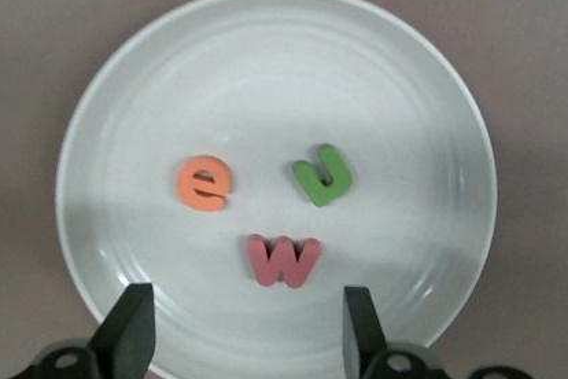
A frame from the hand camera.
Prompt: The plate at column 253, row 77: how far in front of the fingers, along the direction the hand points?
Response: 9.3 centimeters.

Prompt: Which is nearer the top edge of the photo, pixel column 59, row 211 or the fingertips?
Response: Pixel column 59, row 211.

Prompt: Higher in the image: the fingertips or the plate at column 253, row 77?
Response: The plate at column 253, row 77.

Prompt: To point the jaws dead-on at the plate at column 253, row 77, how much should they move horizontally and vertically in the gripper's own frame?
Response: Left: 0.4 centimeters and up: 6.9 centimeters.

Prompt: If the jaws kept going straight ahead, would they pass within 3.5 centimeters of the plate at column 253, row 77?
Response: No.

